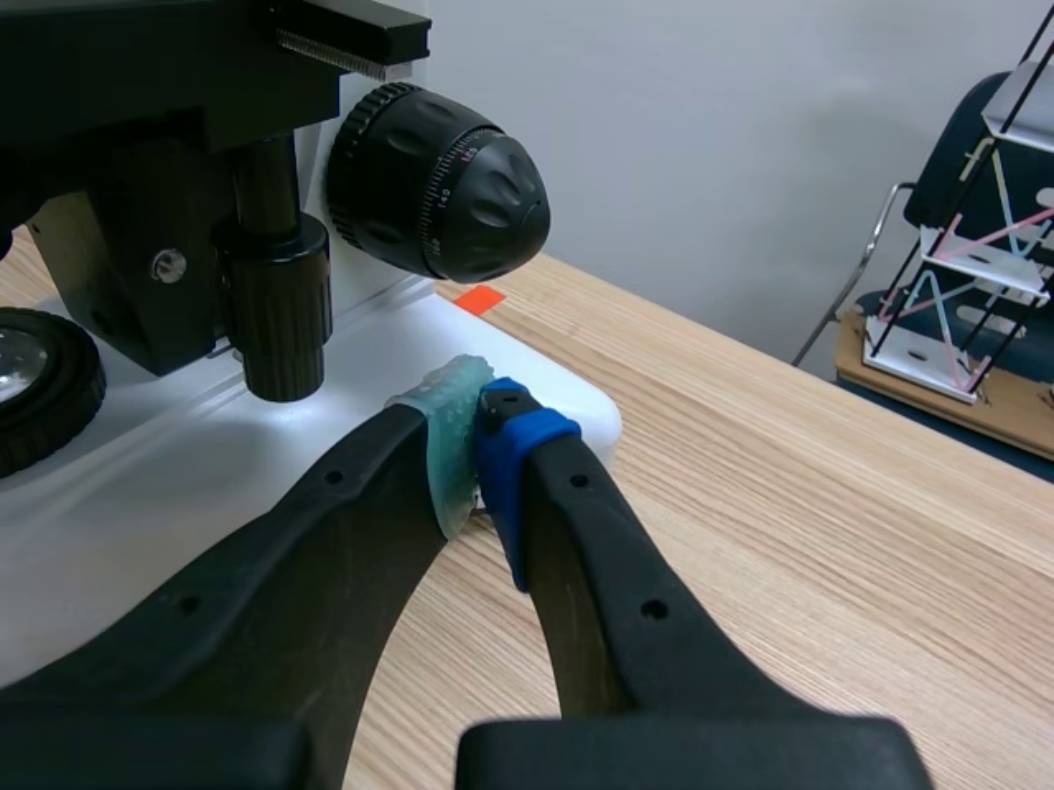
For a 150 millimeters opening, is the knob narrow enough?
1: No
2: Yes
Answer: 2
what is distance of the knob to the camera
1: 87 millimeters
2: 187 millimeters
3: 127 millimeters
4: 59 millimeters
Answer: 2
